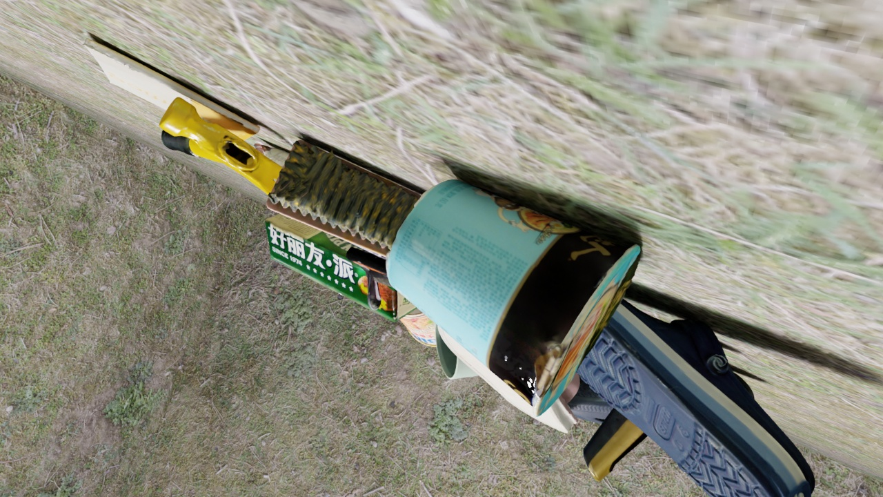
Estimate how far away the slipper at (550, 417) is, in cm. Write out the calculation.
Opposite edges: (436, 337), (578, 388)
Physical size parallel to the image plane ≈ 14.7 cm
Apparent size = √((578 - 436)² + (388 - 337)²) = 151 px
Focal length ≈ 630 px
Distance from the camera = focal length × physical size / apparent size = 630 × 14.7 / 151 = 61.3 cm
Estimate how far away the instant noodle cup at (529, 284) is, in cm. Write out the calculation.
Opposite edges: (406, 217), (599, 335)
Physical size parallel to the image plane ≈ 13.4 cm
Apparent size = √((599 - 406)² + (335 - 217)²) = 226 px
Distance from the camera = focal length × physical size / apparent size = 630 × 13.4 / 226 = 37.4 cm
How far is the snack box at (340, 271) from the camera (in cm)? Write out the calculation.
Opposite edges: (266, 230), (414, 307)
Physical size parallel to the image plane ≈ 21.2 cm
Apparent size = √((414 - 266)² + (307 - 230)²) = 167 px
Distance from the camera = focal length × physical size / apparent size = 630 × 21.2 / 167 = 80.0 cm
